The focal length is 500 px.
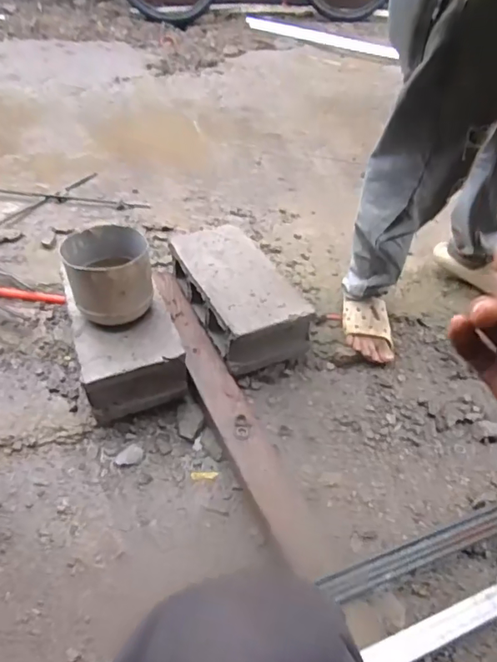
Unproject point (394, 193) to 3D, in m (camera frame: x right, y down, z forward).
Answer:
(0.263, -0.248, 0.912)

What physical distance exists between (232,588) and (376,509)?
67.4cm

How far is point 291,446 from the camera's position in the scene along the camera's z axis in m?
0.995

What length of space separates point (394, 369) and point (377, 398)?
9.6 centimetres

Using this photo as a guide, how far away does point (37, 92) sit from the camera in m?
1.984

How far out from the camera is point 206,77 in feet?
7.003

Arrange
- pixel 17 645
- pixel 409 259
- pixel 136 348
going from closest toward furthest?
pixel 17 645, pixel 136 348, pixel 409 259

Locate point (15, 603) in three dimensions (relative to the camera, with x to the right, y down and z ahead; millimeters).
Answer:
(-358, 418, 775)

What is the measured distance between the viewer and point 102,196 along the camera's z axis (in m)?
1.597

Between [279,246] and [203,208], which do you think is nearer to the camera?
[279,246]

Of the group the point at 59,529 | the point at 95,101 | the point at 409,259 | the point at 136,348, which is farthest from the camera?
the point at 95,101

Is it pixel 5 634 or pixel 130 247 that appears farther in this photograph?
pixel 130 247

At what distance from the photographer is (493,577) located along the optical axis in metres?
0.816

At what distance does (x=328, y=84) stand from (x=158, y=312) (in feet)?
5.229

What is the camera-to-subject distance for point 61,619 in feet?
2.512

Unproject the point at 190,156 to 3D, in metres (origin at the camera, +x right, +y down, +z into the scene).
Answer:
(-0.205, -0.618, 1.783)

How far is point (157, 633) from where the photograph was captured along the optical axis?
0.293m

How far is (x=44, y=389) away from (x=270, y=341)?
48.0 centimetres

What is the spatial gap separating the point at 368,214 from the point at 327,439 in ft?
1.476

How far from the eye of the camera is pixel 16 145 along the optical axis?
175.0cm

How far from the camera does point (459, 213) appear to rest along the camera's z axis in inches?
43.80

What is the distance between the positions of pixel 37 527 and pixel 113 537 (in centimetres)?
13.1

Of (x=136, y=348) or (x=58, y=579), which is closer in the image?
(x=58, y=579)
